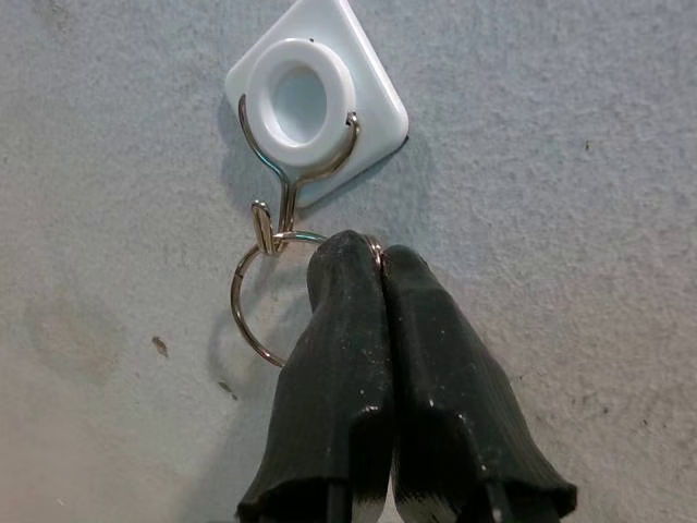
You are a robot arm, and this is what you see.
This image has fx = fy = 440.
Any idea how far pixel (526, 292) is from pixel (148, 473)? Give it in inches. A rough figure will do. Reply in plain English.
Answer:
Around 7 inches, point to point.
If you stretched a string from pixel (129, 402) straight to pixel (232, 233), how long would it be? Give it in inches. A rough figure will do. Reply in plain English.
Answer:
Somewhere around 4 inches.
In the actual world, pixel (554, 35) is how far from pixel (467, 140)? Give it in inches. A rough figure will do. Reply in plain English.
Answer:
approx 1 inch
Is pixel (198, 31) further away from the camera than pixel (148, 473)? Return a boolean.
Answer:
False
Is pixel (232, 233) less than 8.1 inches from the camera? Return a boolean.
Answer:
True
